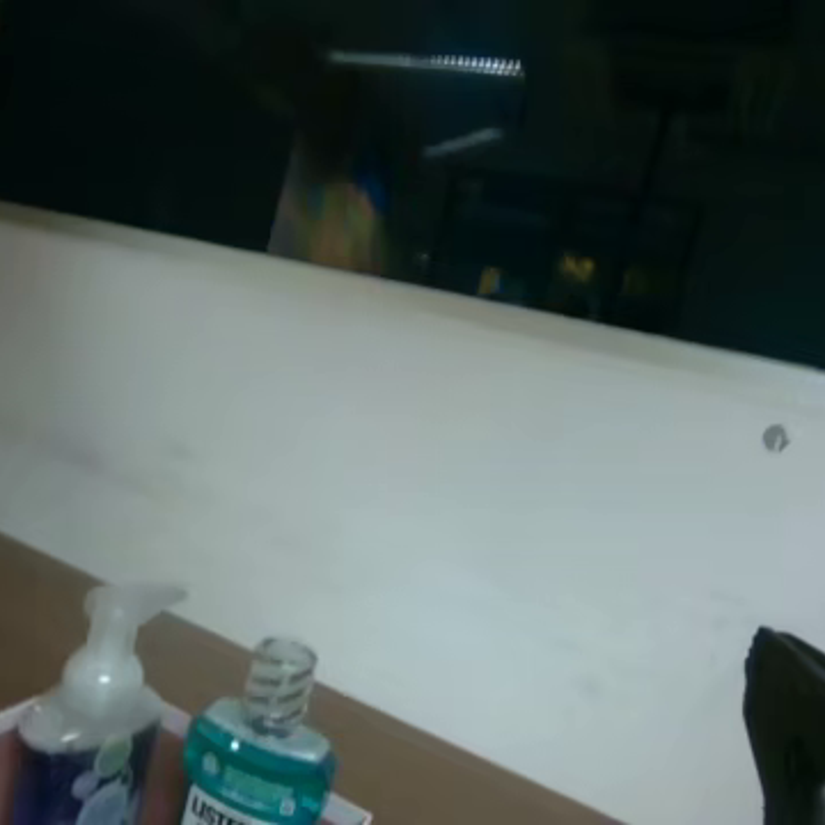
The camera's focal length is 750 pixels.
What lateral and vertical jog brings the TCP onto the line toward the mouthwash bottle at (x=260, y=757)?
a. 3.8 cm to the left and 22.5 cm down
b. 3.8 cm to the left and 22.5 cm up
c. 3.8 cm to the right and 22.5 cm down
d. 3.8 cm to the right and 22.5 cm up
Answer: a
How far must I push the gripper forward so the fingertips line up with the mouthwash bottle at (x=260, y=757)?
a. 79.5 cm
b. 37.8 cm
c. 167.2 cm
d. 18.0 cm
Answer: d
